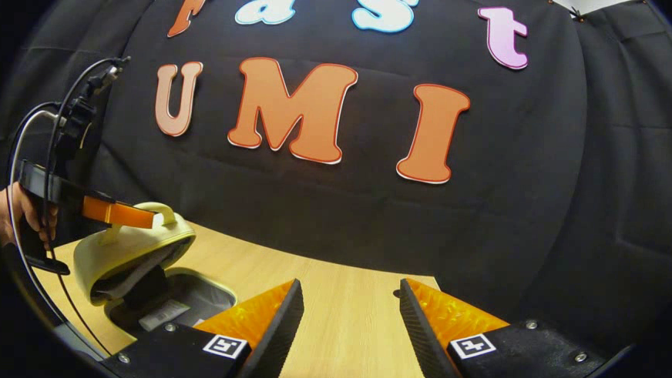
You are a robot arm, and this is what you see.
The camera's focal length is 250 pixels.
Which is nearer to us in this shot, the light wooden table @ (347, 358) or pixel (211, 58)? The light wooden table @ (347, 358).
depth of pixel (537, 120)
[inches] Roughly 21.3 inches from the viewpoint.
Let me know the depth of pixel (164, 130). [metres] It's roughly 0.761 metres from the lens.
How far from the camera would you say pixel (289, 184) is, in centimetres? I'd say 73.6 centimetres.
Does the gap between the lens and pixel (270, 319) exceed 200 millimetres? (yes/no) No.
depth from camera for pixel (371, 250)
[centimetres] It's roughly 75.7 centimetres from the lens.
